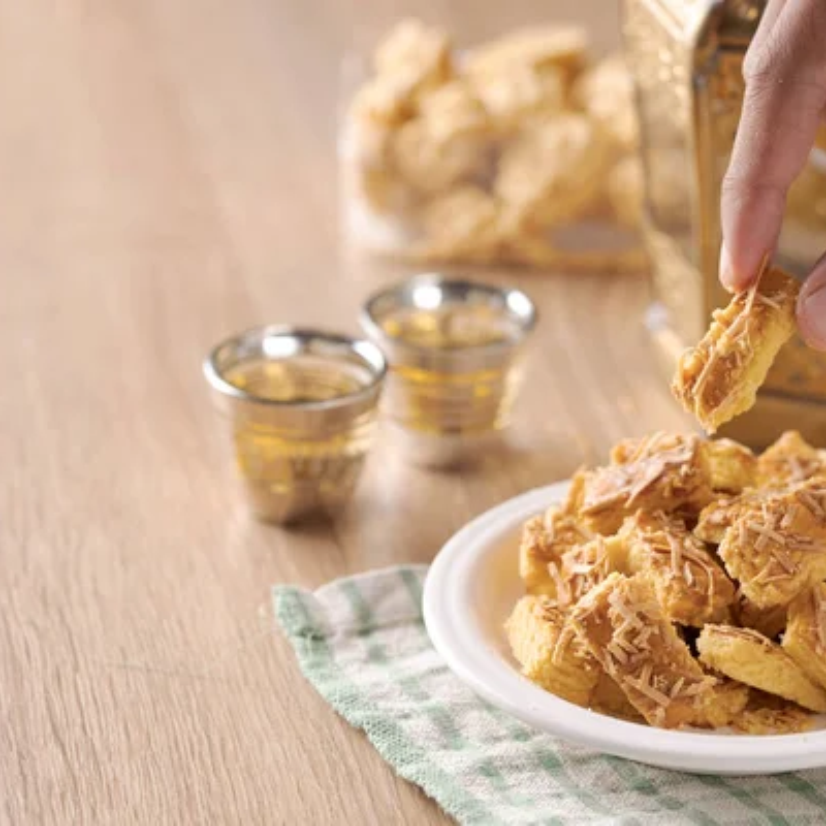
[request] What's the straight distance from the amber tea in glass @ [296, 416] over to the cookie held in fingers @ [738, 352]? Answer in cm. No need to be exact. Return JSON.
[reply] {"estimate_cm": 17}
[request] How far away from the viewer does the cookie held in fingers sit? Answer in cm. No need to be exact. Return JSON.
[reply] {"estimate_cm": 75}
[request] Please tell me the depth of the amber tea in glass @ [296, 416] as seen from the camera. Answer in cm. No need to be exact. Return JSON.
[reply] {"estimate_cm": 86}
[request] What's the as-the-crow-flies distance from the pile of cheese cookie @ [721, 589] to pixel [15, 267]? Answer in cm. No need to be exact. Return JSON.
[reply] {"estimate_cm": 44}
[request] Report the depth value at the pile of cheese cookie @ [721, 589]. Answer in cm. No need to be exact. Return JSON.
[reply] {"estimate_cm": 74}
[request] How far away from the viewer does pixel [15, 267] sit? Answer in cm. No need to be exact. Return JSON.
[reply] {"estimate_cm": 109}
